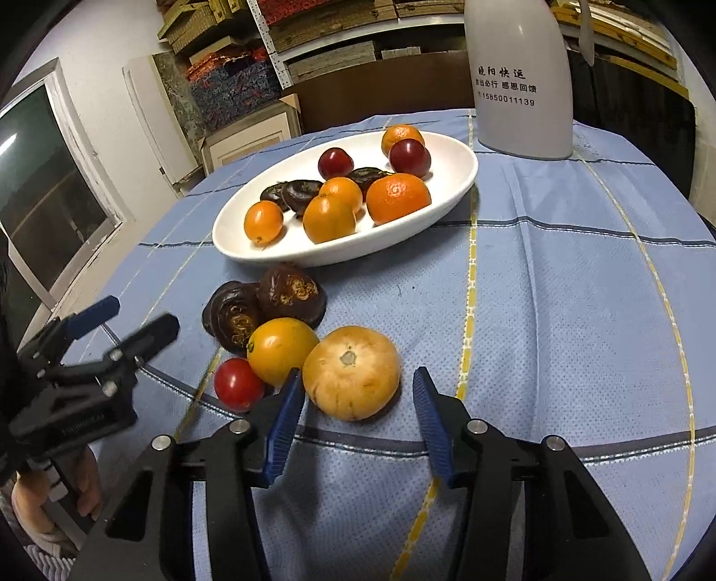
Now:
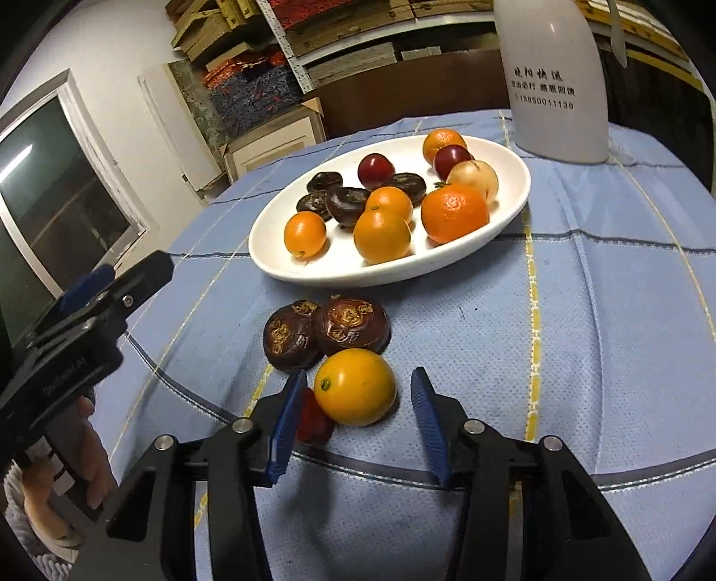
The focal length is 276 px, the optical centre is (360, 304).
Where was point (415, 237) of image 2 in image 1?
[363, 224]
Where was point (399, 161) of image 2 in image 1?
[359, 155]
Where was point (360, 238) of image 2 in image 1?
[307, 223]
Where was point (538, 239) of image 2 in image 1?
[483, 226]
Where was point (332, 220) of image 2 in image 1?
[290, 210]
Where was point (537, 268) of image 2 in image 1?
[478, 251]
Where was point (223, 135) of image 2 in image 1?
[202, 128]
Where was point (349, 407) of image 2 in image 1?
[283, 369]
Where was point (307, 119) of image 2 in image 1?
[284, 115]
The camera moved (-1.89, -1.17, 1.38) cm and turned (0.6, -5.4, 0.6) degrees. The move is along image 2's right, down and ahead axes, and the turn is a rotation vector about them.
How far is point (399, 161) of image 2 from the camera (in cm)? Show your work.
Match in image 1: (359, 155)
Lens distortion: too large to triangulate
Estimated depth ≈ 29.7 cm
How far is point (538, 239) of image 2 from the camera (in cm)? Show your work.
Match in image 1: (483, 226)
Lens distortion: too large to triangulate
Estimated depth ≈ 16.6 cm
